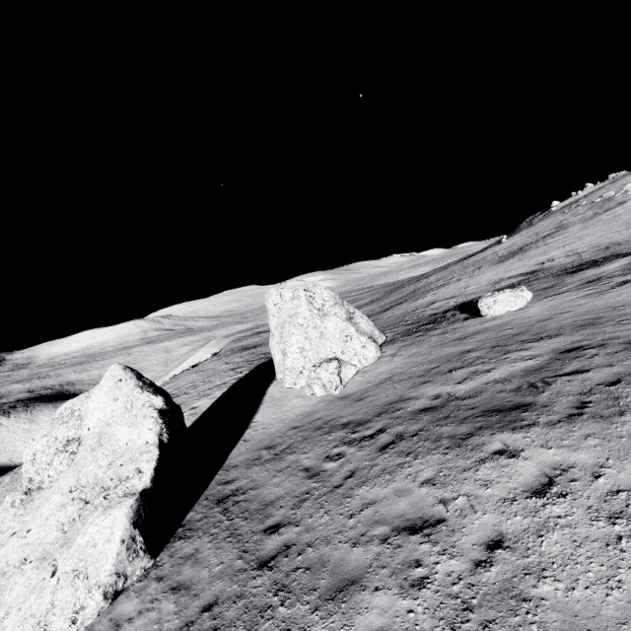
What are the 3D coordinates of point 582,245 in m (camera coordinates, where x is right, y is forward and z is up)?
(23.80, 28.16, 6.29)

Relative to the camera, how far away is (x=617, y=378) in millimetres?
7906

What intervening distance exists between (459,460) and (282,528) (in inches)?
185

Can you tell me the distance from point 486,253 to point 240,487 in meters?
50.0

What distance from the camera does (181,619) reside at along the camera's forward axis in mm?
6656

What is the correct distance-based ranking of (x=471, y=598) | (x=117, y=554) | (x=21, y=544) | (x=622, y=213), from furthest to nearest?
(x=622, y=213), (x=21, y=544), (x=117, y=554), (x=471, y=598)

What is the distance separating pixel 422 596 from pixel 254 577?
3.79 m

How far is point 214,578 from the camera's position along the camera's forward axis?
7.41m

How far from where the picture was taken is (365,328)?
18406 millimetres

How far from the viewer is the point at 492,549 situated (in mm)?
5125

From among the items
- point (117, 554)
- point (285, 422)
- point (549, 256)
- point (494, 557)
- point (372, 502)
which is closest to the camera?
point (494, 557)

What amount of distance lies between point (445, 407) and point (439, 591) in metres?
5.59

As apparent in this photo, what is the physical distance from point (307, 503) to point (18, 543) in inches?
323

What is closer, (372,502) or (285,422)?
(372,502)

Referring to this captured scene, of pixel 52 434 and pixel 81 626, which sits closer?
pixel 81 626

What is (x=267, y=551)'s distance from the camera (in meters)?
7.46

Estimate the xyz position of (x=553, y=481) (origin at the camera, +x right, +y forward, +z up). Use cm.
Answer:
(431, 571, -301)

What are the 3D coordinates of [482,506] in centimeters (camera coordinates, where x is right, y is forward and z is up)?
(311, 588, -355)

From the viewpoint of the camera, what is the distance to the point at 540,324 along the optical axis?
44.7 ft

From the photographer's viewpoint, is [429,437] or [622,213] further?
[622,213]

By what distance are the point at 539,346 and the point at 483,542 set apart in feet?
28.1

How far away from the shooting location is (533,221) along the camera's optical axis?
63438 millimetres

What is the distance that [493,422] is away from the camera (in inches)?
312
